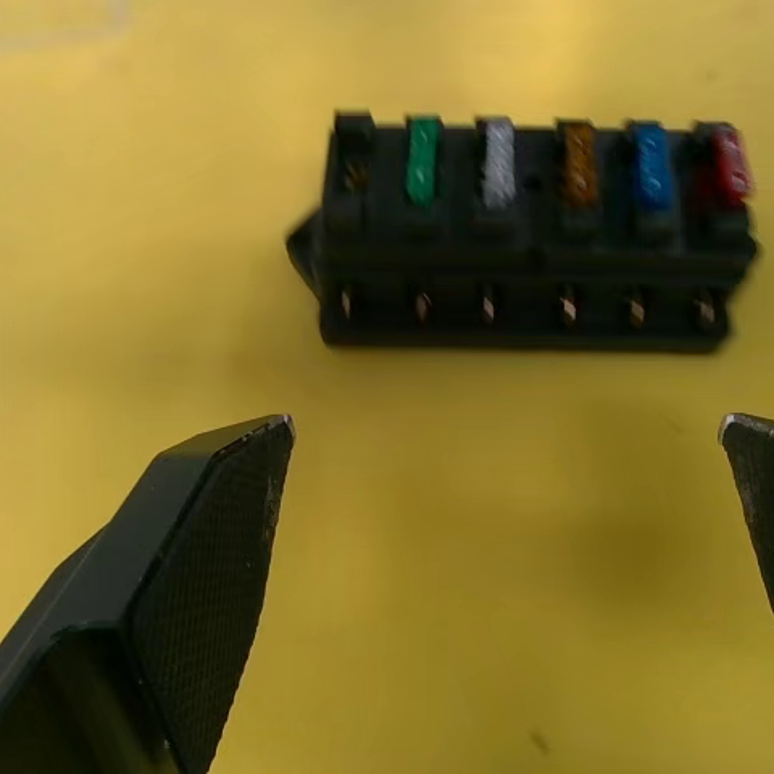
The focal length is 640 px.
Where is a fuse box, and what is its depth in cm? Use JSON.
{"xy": [532, 242], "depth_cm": 12.7}
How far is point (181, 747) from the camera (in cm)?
6.4
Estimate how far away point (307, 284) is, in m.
0.15
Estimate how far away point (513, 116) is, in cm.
17.5
